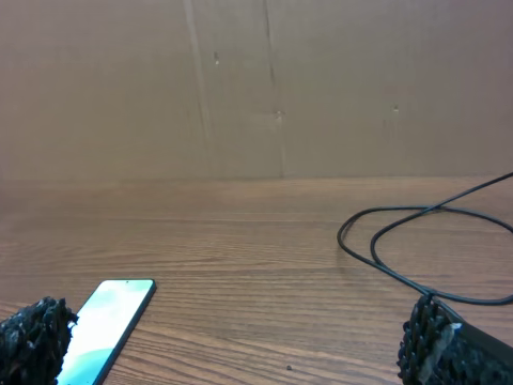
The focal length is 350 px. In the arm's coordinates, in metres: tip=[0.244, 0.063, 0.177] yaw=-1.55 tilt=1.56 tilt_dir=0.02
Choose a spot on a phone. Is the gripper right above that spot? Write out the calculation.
Phone: pixel (110, 313)
Where the gripper would land: below the image
Gap right in the image ≈ -0.174 m
Gap up in the image ≈ 0.213 m
Image right, in the arm's axes = (cos(yaw), sin(yaw)) = (cos(-1.55), sin(-1.55)) = (0.021, -1.000)
Image up, in the arm's axes = (-sin(yaw), cos(yaw)) = (1.000, 0.021)
Move = gap right × image right + gap up × image up = -0.174 × (0.021, -1.000) + 0.213 × (1.000, 0.021) = (0.209, 0.178) m
Goal = tip + move = (0.244, 0.063) + (0.209, 0.178) = (0.453, 0.241) m
Distance to move = √(0.209² + 0.178²) = 0.275 m
Lined up (within 0.02 m)? 0.275 ≥ 0.02, so no
